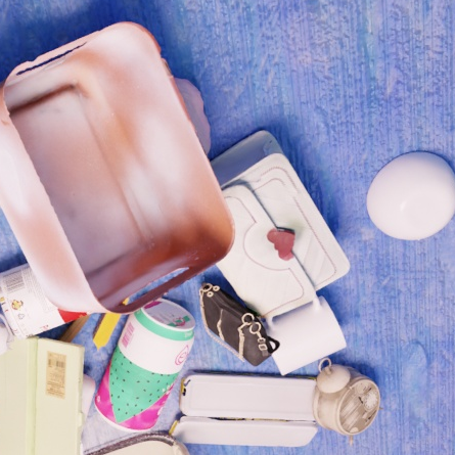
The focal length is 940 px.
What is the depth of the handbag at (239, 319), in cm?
117.5
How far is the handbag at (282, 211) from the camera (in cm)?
112.8
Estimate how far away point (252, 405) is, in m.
1.284
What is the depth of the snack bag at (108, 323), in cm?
120.2
